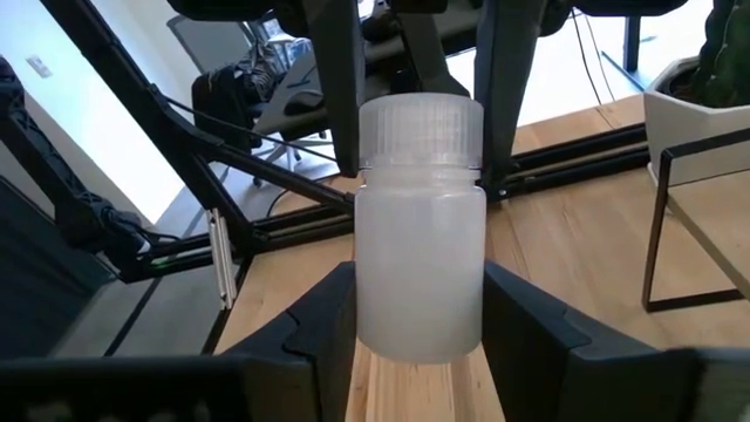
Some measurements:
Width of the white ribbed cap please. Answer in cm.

My estimate is 1.6 centimetres.

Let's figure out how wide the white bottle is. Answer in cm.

I'd say 3.2 centimetres.

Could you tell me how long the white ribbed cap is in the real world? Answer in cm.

Estimated 3.0 centimetres.

